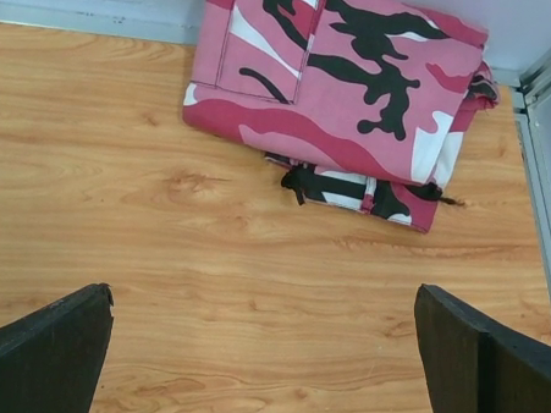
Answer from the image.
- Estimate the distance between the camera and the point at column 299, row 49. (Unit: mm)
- 462 mm
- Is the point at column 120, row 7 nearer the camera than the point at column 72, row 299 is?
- No
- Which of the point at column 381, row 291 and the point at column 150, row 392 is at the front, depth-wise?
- The point at column 150, row 392
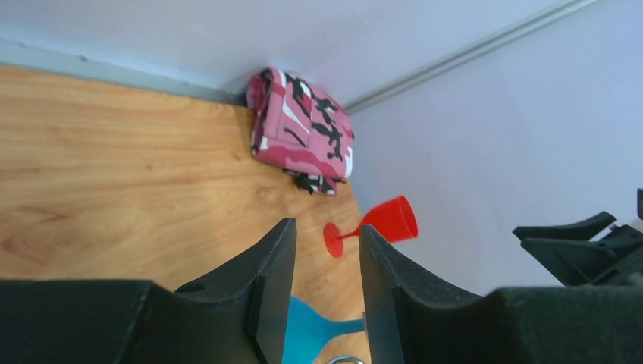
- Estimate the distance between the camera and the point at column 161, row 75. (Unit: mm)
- 434 mm
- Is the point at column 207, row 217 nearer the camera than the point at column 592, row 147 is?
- Yes
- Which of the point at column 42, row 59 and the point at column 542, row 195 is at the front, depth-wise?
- The point at column 42, row 59
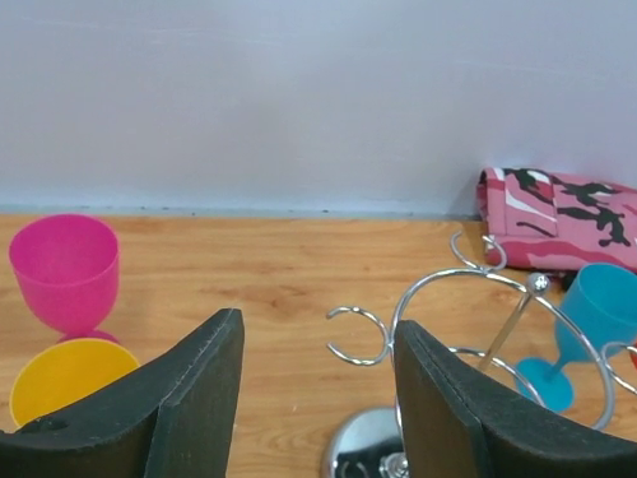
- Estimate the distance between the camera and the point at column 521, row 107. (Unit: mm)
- 767 mm
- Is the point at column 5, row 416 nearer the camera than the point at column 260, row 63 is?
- Yes
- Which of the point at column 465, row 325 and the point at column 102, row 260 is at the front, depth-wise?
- The point at column 102, row 260
